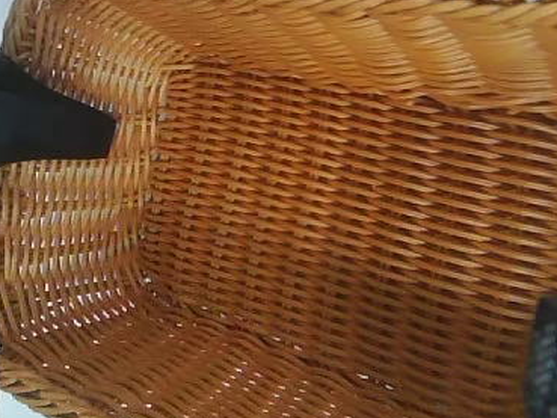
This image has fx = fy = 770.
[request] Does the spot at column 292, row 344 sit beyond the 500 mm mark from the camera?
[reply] no
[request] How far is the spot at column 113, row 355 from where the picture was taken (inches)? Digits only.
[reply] 13.6
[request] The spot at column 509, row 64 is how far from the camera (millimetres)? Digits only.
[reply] 245
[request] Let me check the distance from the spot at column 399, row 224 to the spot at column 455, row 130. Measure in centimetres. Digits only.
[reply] 4.4
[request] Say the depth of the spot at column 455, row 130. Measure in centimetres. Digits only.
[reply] 29.7
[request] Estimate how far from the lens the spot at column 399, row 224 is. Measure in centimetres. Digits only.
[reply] 30.9
